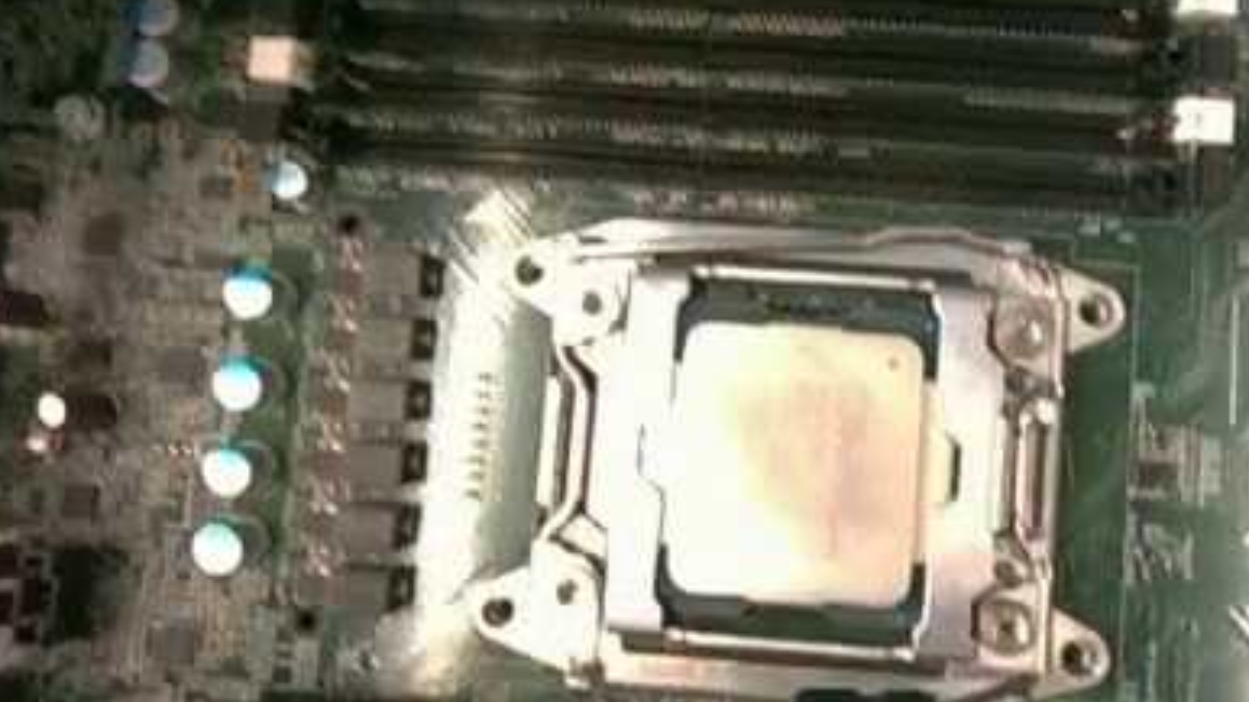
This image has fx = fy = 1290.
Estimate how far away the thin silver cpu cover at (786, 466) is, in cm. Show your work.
Actual size ≈ 7.5 cm
Endpoints: (772, 697), (801, 228)
Size in pixels = √((801 − 772)² + (697 − 228)²) = 470 px
Distance = focal length × actual size ÷ size in pixels = 1290 × 7.5 ÷ 470 = 20.6 cm
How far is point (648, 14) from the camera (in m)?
0.218
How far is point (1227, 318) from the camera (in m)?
0.211
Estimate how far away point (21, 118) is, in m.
0.222
